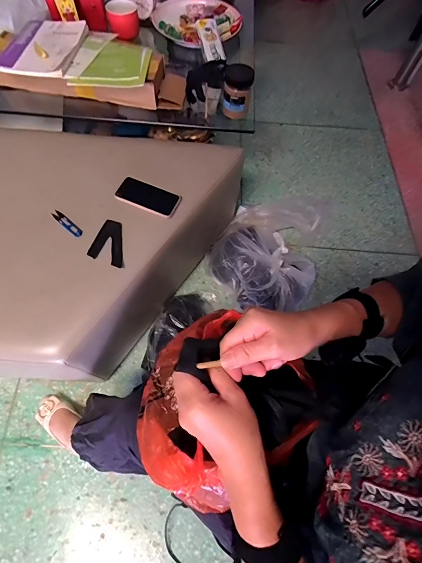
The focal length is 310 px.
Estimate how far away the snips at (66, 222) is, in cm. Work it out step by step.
Edges: (54, 212), (81, 236)
True size parallel to the image plane ≈ 8.8 cm
Size in the image = sqrt((81 - 54)^2 + (236 - 212)^2) = 36 px
Depth = focal length * true size / size in the image = 310 * 8.8 / 36 = 75.8 cm
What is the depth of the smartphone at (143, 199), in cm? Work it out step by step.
Edges: (119, 186), (177, 207)
True size parallel to the image plane ≈ 15.8 cm
Size in the image = sqrt((177 - 119)^2 + (207 - 186)^2) = 62 px
Depth = focal length * true size / size in the image = 310 * 15.8 / 62 = 79.0 cm
